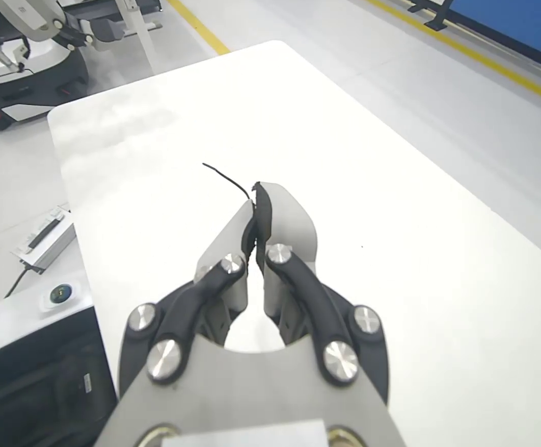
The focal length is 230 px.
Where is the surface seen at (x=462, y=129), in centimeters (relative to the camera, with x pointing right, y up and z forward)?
(109.7, 54.5, 125.7)

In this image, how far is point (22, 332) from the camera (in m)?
0.558

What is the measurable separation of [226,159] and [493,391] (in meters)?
0.474

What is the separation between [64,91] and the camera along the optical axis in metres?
1.146

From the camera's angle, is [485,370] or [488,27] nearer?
[485,370]

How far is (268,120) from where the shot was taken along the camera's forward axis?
441mm

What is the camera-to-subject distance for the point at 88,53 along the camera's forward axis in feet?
4.743

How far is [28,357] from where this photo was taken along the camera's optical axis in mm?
568

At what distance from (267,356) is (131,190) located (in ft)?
1.320

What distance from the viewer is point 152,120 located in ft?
1.411

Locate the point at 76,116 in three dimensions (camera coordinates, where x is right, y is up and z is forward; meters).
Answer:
(-0.389, 0.217, 0.430)

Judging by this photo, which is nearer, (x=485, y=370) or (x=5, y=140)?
(x=485, y=370)

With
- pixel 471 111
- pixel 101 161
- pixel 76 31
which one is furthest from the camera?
pixel 471 111

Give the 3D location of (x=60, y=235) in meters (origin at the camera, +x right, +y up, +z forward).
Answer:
(-0.796, -0.040, 0.861)

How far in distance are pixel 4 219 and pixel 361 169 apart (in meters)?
1.448

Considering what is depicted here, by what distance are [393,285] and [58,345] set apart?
757 millimetres

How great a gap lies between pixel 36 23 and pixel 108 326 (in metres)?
0.387

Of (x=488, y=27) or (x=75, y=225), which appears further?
(x=488, y=27)

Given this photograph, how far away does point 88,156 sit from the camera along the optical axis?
0.397 meters

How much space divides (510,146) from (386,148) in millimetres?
1367

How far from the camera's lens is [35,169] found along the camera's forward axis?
1.055m

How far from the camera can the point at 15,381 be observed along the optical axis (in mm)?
565

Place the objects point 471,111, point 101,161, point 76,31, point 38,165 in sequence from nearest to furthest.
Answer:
point 76,31 < point 101,161 < point 38,165 < point 471,111
